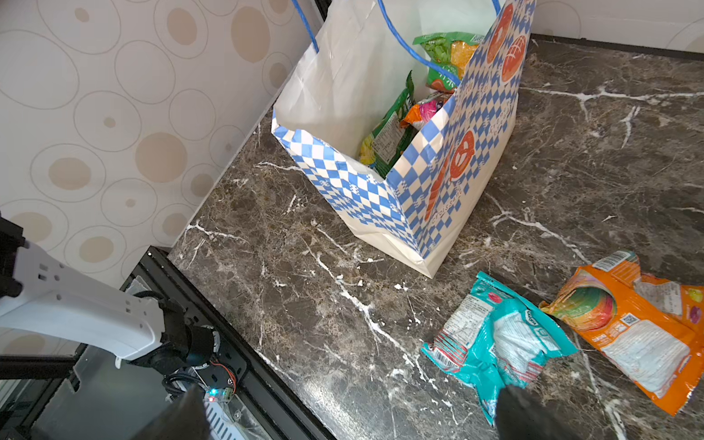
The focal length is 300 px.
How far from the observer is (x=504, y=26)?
266 millimetres

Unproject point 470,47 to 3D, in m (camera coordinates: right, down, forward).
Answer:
(0.152, -0.205, 0.395)

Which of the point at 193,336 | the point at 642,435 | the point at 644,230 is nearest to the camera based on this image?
the point at 642,435

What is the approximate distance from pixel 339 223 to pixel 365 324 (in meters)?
0.176

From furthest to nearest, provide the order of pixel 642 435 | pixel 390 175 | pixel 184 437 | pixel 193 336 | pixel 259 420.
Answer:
pixel 193 336, pixel 259 420, pixel 642 435, pixel 390 175, pixel 184 437

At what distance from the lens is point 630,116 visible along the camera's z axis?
44.5 cm

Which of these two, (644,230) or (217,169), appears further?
(217,169)

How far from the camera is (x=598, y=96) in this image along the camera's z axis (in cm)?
47.3

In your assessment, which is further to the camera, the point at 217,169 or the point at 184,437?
the point at 217,169

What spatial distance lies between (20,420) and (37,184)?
0.532 metres

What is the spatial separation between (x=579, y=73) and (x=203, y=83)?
72.4 centimetres

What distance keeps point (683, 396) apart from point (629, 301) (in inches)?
4.39

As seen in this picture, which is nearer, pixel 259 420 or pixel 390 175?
pixel 390 175

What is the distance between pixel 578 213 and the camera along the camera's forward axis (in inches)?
16.48

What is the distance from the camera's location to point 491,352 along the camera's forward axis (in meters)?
0.344

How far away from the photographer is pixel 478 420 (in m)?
0.368

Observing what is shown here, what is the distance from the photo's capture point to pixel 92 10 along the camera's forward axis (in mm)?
505

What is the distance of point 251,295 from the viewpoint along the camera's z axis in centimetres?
56.1

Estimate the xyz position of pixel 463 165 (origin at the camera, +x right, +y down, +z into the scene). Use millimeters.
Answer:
(125, -56, 339)

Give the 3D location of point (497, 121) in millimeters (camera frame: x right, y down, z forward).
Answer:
(172, -108, 361)

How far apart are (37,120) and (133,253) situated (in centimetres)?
29.6

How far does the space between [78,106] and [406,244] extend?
0.607m

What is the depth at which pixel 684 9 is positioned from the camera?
0.444 m
